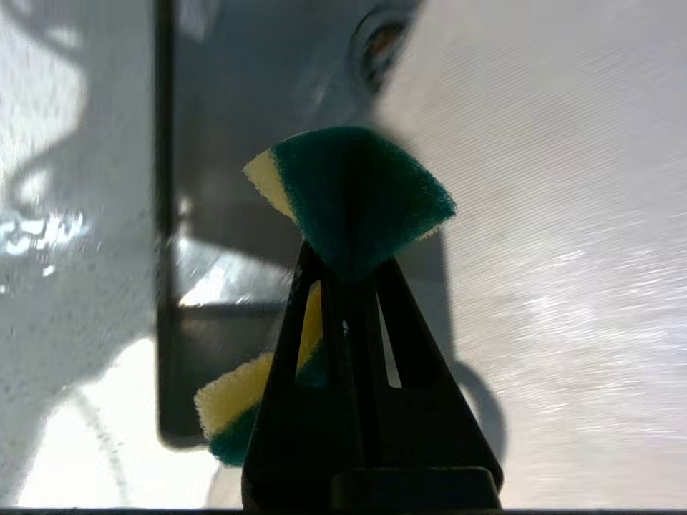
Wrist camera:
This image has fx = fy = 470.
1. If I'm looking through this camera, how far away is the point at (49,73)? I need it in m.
0.215 m.
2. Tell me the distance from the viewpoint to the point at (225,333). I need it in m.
0.274 m.
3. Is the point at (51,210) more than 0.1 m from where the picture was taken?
Yes.
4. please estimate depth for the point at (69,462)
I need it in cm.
25.0 cm.
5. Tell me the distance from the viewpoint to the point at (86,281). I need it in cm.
23.7 cm.
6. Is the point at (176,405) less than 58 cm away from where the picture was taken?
Yes.
